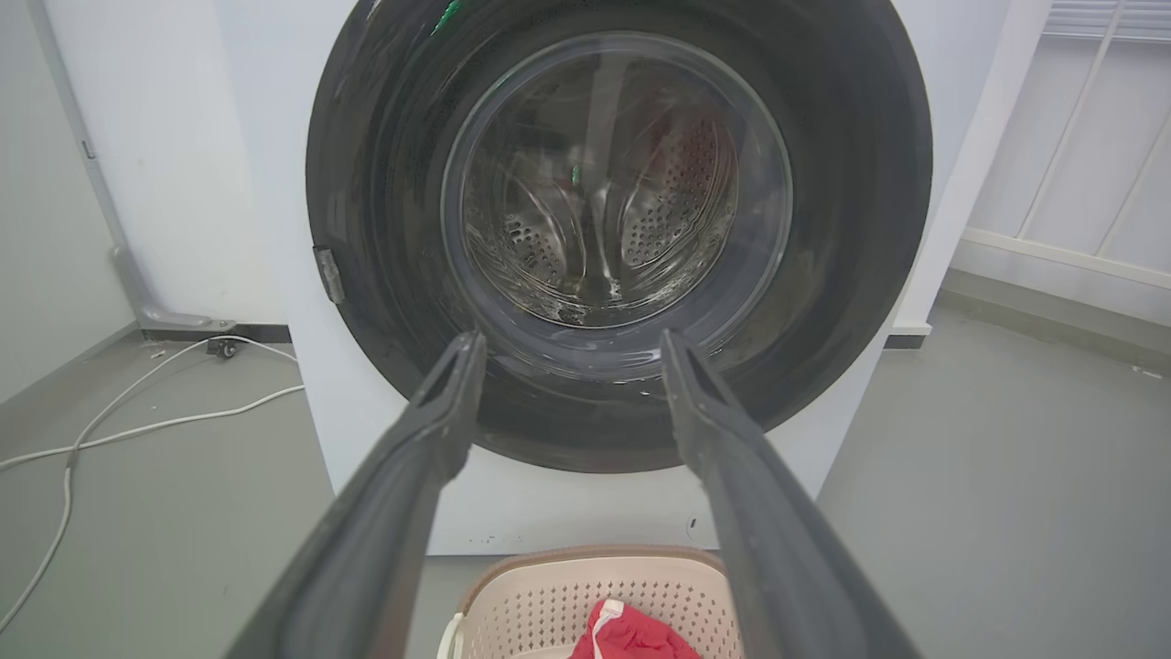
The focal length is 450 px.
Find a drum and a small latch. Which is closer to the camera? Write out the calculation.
Drum: at (660, 210), depth ≈ 45.0 cm
Small latch: at (330, 275), depth ≈ 36.2 cm
Compare the depths: 36.2 < 45.0
Closer to the camera: small latch
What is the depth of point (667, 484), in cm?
54.7
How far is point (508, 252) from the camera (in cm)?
45.1
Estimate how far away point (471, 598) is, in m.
0.423
